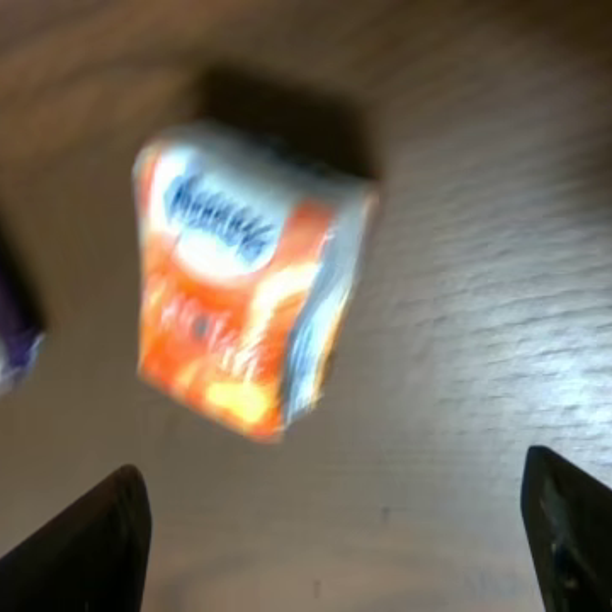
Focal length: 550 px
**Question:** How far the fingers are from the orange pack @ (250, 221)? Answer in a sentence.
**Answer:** The orange pack @ (250, 221) lies roughly 61 mm from the fingertips.

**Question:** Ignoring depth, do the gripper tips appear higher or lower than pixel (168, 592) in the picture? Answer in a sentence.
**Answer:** In the picture, the gripper tips appear higher than pixel (168, 592).

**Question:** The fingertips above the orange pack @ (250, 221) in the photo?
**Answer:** No.

